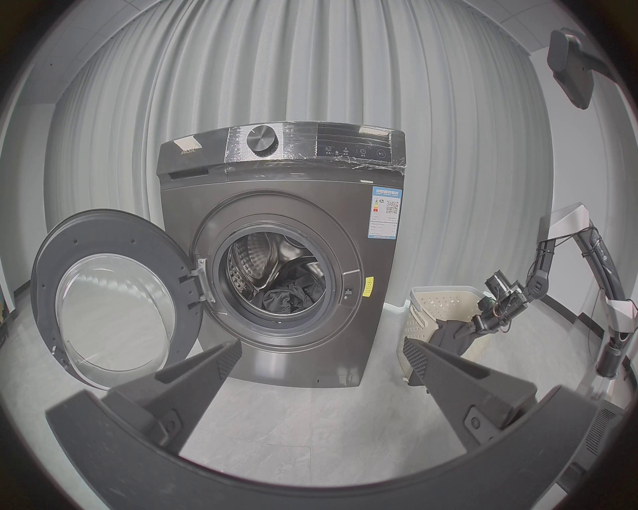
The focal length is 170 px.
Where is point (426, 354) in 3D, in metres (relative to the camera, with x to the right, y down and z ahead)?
(0.054, 0.050, 0.070)

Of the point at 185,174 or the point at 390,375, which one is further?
the point at 390,375

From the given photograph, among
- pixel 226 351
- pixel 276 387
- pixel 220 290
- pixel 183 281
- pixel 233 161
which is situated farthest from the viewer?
pixel 276 387

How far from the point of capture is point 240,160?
0.307m

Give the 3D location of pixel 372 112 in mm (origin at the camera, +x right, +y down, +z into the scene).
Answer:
(285, -750, 730)

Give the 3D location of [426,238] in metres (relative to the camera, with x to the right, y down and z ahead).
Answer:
(0.669, -0.098, 0.968)

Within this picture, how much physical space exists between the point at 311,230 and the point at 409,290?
982mm

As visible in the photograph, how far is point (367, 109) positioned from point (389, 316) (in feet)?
4.028

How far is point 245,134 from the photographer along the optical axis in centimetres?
30.0

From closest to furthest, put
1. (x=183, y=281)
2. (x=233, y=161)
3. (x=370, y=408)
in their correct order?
(x=233, y=161) < (x=183, y=281) < (x=370, y=408)

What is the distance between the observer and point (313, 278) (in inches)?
29.74

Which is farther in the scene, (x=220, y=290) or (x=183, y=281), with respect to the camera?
(x=220, y=290)

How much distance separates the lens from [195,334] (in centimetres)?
39.0

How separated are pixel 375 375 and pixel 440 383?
76.6 cm

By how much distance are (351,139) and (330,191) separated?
4.48 inches

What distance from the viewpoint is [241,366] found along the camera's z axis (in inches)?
20.91

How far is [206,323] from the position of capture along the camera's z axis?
0.463 metres

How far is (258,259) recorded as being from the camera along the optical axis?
28.41 inches

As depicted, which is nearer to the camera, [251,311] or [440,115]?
[251,311]

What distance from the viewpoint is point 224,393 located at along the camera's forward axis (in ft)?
1.658

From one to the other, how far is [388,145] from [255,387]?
88.9cm

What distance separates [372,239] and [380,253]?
0.134 feet

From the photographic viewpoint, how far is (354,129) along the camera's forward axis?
299 millimetres
